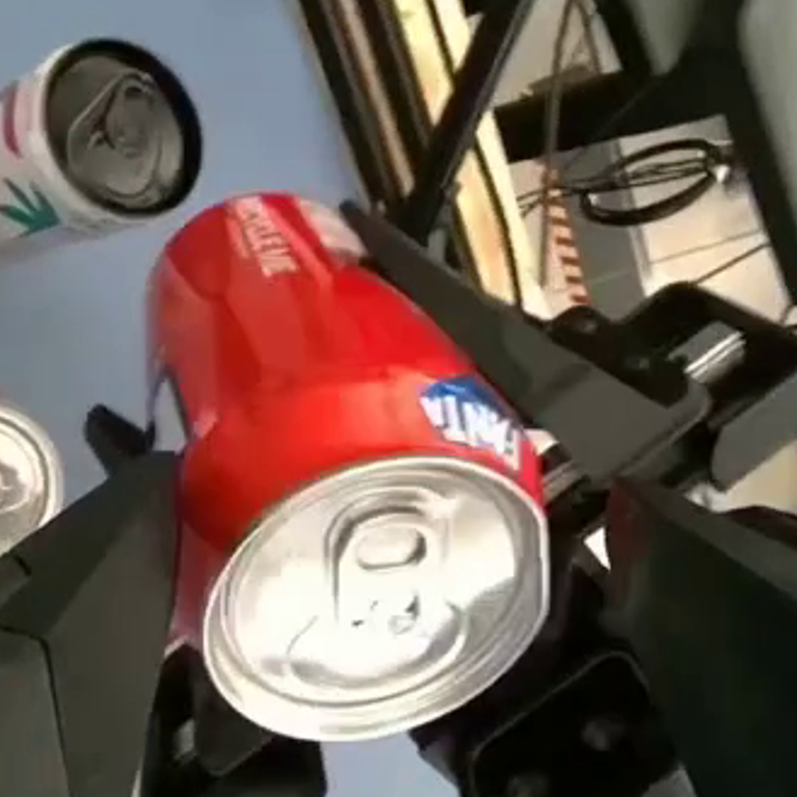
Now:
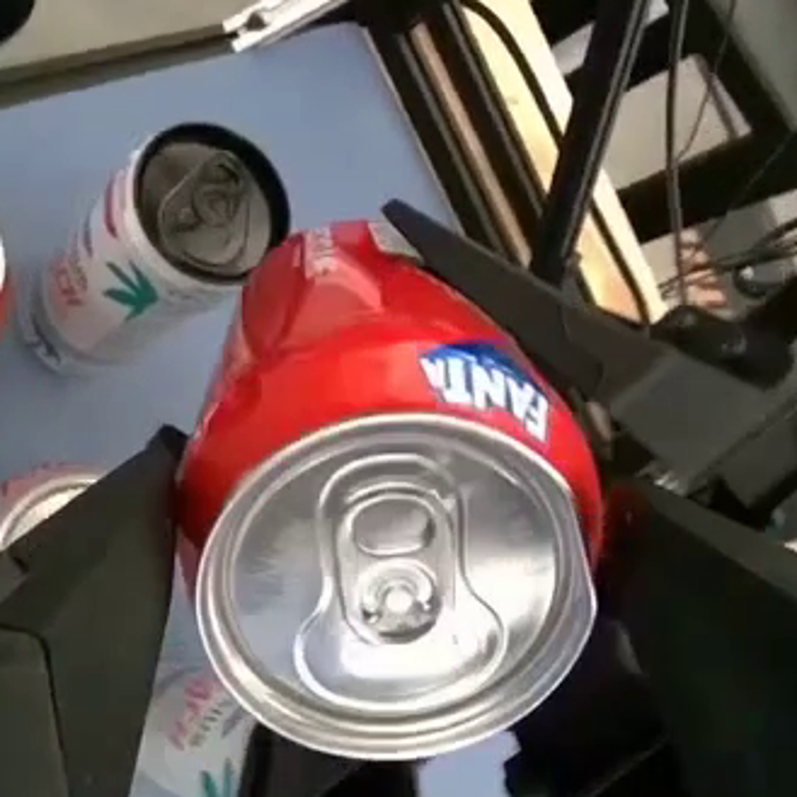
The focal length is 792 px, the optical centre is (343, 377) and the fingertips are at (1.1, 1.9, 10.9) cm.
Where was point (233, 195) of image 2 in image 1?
[145, 119]
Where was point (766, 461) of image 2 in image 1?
[656, 464]
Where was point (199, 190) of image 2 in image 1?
[110, 112]
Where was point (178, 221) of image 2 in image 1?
[87, 146]
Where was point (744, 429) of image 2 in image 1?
[646, 441]
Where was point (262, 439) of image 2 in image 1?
[278, 476]
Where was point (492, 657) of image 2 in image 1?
[452, 649]
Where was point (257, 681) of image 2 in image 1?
[245, 682]
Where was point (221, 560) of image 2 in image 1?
[231, 586]
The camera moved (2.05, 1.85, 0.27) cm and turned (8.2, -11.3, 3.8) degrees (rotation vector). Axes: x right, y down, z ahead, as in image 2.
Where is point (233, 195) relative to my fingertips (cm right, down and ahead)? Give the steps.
Same point in image 1: (145, 119)
Lens distortion: small
Without the rotation = (145, 119) rotated by (-8.2, 11.3, -3.8) degrees = (297, 253)
Disparity in x = 297 − 233 = 64 px
Pixels from centre = 297 − 343 = -46 px
Depth = (focal length × move right − pixels from centre × move ahead) ÷ disparity = (792 × 2.05 − (-46) × 0.27) ÷ 64 = (1623.6 − (-12.42)) ÷ 64 = 1636.02 ÷ 64 = 25.6 cm
Right of the camera = (x − centre x) × depth ÷ focal length = (233 − 343) × 25.6 ÷ 792 = -3.6 cm
Down from the camera = (y − centre y) × depth ÷ focal length = (195 − 377) × 25.6 ÷ 792 = -5.9 cm
From the fingertips = (right, down, depth) − fingertips = (-3.6, -5.9, 25.6) − (1.1, 1.9, 10.9) = (-4.7, -7.8, 14.7) cm
Between the fingers? no
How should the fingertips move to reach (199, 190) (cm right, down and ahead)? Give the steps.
Same point in image 1: (110, 112)
Lens distortion: small
Without the rotation = (110, 112) rotated by (-8.2, 11.3, -3.8) degrees = (266, 250)
Disparity in x = 266 − 199 = 67 px
Pixels from centre = 266 − 343 = -77 px
Depth = (focal length × move right − pixels from centre × move ahead) ÷ disparity = (792 × 2.05 − (-77) × 0.27) ÷ 67 = (1623.6 − (-20.79)) ÷ 67 = 1644.39 ÷ 67 = 24.5 cm
Right of the camera = (x − centre x) × depth ÷ focal length = (199 − 343) × 24.5 ÷ 792 = -4.5 cm
Down from the camera = (y − centre y) × depth ÷ focal length = (190 − 377) × 24.5 ÷ 792 = -5.8 cm
From the fingertips = (right, down, depth) − fingertips = (-4.5, -5.8, 24.5) − (1.1, 1.9, 10.9) = (-5.6, -7.7, 13.6) cm
Between the fingers? no
